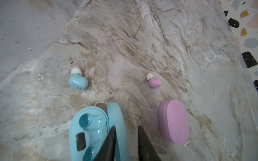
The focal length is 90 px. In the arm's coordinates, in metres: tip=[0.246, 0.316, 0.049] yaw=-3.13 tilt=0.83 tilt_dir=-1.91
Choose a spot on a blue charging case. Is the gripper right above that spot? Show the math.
Blue charging case: at (90, 133)
Going straight down, the gripper lands at: (117, 125)
Error right in the image ≈ -0.034 m
Error up in the image ≈ -0.003 m
Image right, in the arm's axes = (cos(yaw), sin(yaw)) = (cos(-3.13), sin(-3.13)) = (-1.000, -0.012)
Image up, in the arm's axes = (-sin(yaw), cos(yaw)) = (0.012, -1.000)
Move = error right * image right + error up * image up = -0.034 * (-1.000, -0.012) + (-0.003) * (0.012, -1.000) = (0.034, 0.003) m
Target = tip + move = (0.246, 0.316) + (0.034, 0.003) = (0.280, 0.319) m
Length of the move = sqrt(0.034^2 + 0.003^2) = 0.034 m
Lined up (within 0.02 m)? 0.034 >= 0.02, so no
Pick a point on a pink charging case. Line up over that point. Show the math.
Pink charging case: at (174, 121)
Going straight down, the gripper lands at: (117, 125)
Error right in the image ≈ 0.077 m
Error up in the image ≈ 0.004 m
Image right, in the arm's axes = (cos(yaw), sin(yaw)) = (cos(-3.13), sin(-3.13)) = (-1.000, -0.012)
Image up, in the arm's axes = (-sin(yaw), cos(yaw)) = (0.012, -1.000)
Move = error right * image right + error up * image up = 0.077 * (-1.000, -0.012) + 0.004 * (0.012, -1.000) = (-0.077, -0.005) m
Target = tip + move = (0.246, 0.316) + (-0.077, -0.005) = (0.169, 0.311) m
Length of the move = sqrt((-0.077)^2 + (-0.005)^2) = 0.077 m
Lined up already (within 0.02 m)? 0.077 >= 0.02, so no
